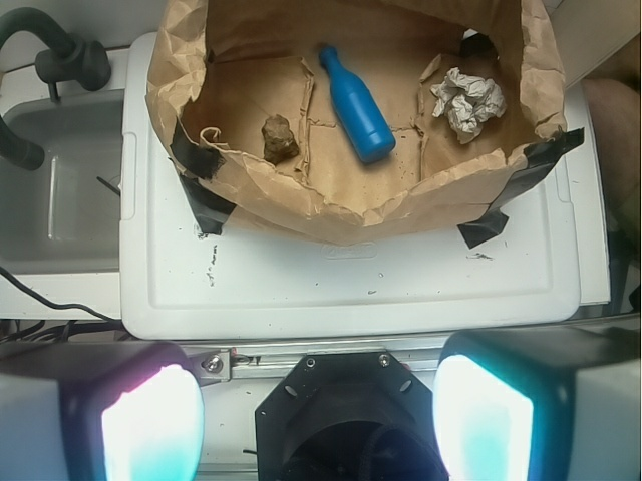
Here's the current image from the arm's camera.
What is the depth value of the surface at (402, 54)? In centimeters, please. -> Looks like 30.1cm.
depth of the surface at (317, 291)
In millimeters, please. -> Maybe 281mm.
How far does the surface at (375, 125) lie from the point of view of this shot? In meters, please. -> Close to 0.268m.
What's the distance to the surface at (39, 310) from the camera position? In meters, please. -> Close to 0.305m.
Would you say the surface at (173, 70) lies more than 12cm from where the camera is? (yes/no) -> yes
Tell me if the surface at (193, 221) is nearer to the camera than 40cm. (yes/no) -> yes
